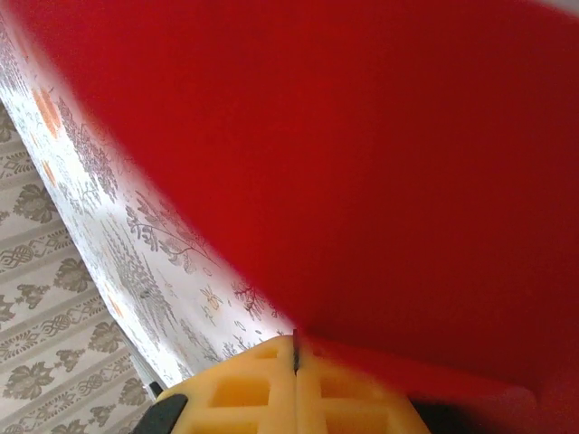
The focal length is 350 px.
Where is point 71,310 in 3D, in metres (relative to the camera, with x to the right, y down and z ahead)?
(-0.406, 0.173, 0.644)

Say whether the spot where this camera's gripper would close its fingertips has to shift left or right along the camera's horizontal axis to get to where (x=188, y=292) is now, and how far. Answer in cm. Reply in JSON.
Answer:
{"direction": "left", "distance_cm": 5.0}

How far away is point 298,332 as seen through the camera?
97 mm

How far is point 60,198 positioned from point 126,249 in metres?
0.298

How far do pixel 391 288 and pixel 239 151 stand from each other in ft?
0.154

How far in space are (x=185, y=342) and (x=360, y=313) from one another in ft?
0.591

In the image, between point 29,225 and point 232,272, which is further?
point 29,225

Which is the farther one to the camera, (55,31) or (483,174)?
(55,31)

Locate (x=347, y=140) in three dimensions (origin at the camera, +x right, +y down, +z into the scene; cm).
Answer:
(1.0, -1.3, 6.1)

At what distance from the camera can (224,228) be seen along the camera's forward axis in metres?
0.106

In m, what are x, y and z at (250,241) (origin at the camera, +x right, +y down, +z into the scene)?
(-0.012, 0.007, 0.097)

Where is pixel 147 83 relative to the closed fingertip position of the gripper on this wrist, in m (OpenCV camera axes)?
(-0.046, -0.077, 0.015)

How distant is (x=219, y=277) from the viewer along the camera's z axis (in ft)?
0.414

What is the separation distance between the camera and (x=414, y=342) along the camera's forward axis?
0.068m

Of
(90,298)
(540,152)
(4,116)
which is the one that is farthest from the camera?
(90,298)

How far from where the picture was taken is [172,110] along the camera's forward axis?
10.3 centimetres

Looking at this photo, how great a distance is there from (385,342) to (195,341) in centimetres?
15.1

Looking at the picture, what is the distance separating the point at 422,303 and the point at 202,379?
44 mm

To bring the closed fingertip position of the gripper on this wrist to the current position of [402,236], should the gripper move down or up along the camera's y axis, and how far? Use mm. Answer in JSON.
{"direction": "up", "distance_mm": 32}

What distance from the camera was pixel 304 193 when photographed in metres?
0.074

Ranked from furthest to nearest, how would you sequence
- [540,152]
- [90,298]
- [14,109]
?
1. [90,298]
2. [14,109]
3. [540,152]

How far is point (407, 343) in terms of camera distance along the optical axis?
7.0 cm

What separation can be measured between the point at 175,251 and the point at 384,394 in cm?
11.6

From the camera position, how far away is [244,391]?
0.234 feet

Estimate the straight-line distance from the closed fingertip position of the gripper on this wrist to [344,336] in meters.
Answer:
0.017

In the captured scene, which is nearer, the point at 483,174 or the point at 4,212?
the point at 483,174

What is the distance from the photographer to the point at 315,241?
0.077 meters
